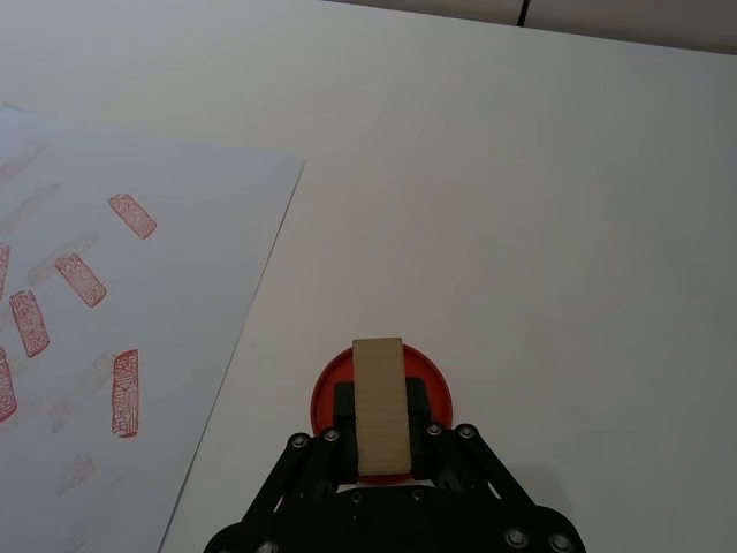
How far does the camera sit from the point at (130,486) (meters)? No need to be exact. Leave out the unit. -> 0.20
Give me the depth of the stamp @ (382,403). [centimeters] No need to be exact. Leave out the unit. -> 15
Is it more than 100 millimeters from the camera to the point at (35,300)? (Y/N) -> Y
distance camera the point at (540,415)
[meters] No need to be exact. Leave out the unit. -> 0.21
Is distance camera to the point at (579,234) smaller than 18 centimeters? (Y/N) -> N
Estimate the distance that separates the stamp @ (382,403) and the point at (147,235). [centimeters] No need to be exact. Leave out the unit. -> 18
